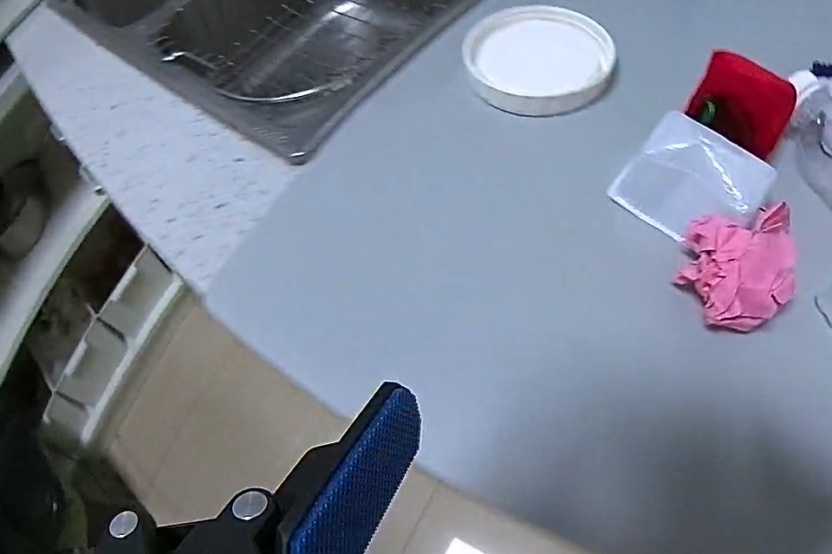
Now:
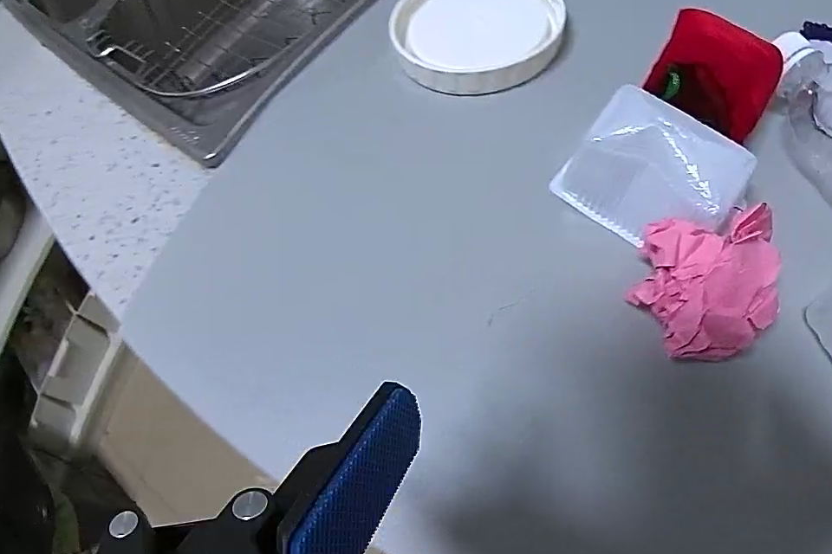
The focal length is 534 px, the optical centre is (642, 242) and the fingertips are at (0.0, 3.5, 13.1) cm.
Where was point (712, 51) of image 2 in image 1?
[740, 85]
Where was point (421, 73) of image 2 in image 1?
[493, 94]
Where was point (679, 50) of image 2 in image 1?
[713, 84]
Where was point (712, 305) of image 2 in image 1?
[745, 279]
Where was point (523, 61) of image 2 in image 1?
[582, 89]
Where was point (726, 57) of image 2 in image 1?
[752, 90]
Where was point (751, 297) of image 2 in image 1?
[774, 276]
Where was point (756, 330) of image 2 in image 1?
[778, 304]
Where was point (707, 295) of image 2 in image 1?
[740, 272]
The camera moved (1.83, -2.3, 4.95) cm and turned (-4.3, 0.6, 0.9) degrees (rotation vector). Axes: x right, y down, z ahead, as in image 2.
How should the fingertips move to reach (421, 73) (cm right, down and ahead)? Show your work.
Match in image 1: (493, 94)
Lens distortion: too large to triangulate
Estimated depth ≈ 24.3 cm
Right of the camera ≈ -11.2 cm
Down from the camera ≈ -8.6 cm
From the fingertips = (right, down, depth) - fingertips = (-11.2, -8.6, 24.3) - (0.0, 3.5, 13.1) = (-11.2, -12.1, 11.2) cm
Would closing now pinch that exact spot? no
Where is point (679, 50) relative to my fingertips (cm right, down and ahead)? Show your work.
Match in image 1: (713, 84)
Lens distortion: too large to triangulate
Estimated depth ≈ 21.7 cm
Right of the camera ≈ 1.6 cm
Down from the camera ≈ -8.2 cm
From the fingertips = (right, down, depth) - fingertips = (1.6, -8.2, 21.7) - (0.0, 3.5, 13.1) = (1.6, -11.7, 8.6) cm
Would closing now pinch that exact spot? no
